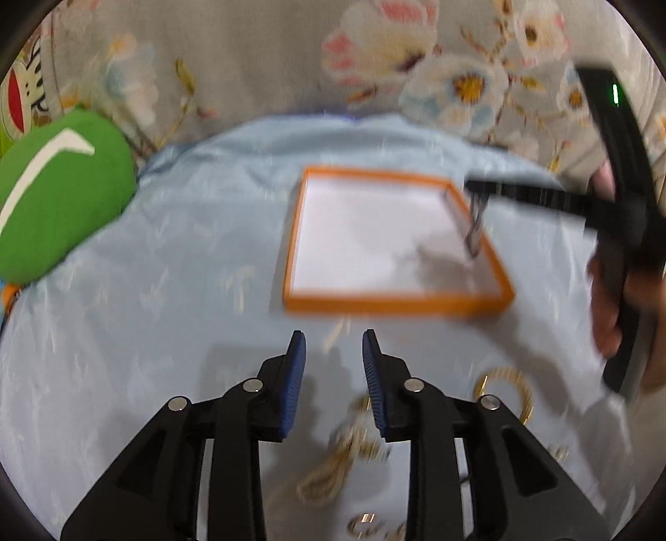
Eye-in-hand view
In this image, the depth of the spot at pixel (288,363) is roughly 0.089 m.
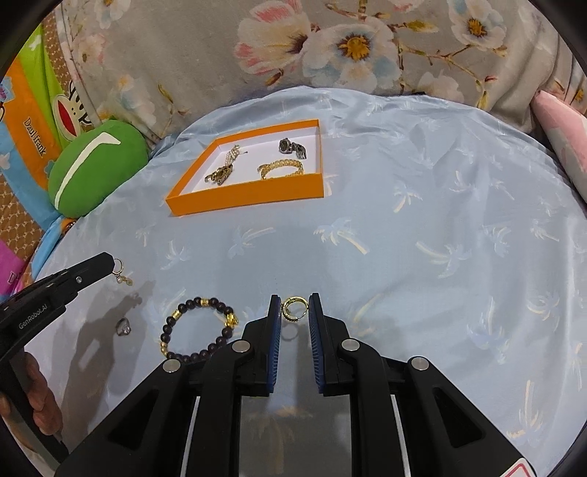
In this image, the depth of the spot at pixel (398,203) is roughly 0.222 m.
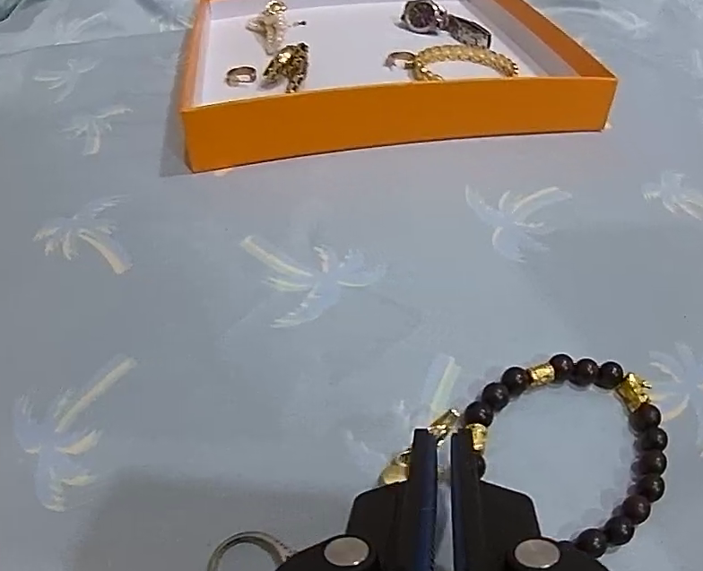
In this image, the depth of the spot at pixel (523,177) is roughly 0.228 m.
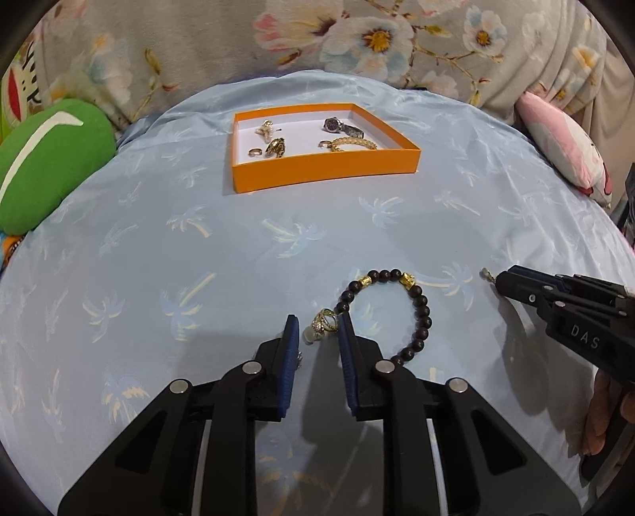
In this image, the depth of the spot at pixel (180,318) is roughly 0.135 m.
